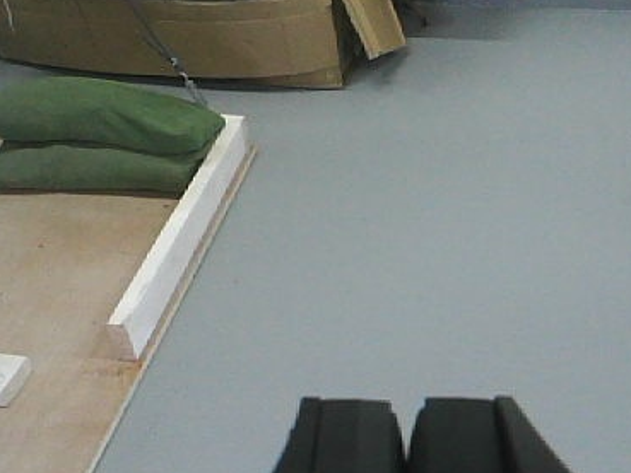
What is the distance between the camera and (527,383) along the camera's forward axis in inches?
51.13

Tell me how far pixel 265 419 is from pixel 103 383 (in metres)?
0.268

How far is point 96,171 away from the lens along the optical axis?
175.6cm

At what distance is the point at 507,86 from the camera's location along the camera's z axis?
2.084m

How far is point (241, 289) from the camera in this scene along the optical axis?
1545mm

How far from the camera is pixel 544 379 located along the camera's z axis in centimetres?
130.2

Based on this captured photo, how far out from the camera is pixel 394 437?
12.5cm

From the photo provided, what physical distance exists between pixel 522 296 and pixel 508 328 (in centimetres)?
8.9

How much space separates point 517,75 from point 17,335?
132.4 centimetres

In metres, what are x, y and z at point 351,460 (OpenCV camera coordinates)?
(0.005, 0.031, 0.118)

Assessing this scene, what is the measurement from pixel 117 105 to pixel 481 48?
1.026m

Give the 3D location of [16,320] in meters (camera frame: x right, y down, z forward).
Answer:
(-0.503, 0.142, 1.508)

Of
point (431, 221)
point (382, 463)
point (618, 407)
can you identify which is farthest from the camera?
point (431, 221)

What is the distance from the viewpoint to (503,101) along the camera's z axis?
6.637 feet

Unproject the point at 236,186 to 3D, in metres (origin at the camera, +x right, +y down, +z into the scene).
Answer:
(-0.163, -0.104, 1.804)

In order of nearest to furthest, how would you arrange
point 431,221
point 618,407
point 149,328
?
point 618,407 → point 149,328 → point 431,221

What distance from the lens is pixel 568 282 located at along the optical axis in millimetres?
1478

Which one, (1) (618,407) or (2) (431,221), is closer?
(1) (618,407)

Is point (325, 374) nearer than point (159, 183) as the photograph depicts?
Yes

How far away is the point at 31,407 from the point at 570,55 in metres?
1.570

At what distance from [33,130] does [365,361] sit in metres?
0.856

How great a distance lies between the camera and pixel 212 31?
2.047 metres

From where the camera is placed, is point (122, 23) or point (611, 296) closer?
point (611, 296)
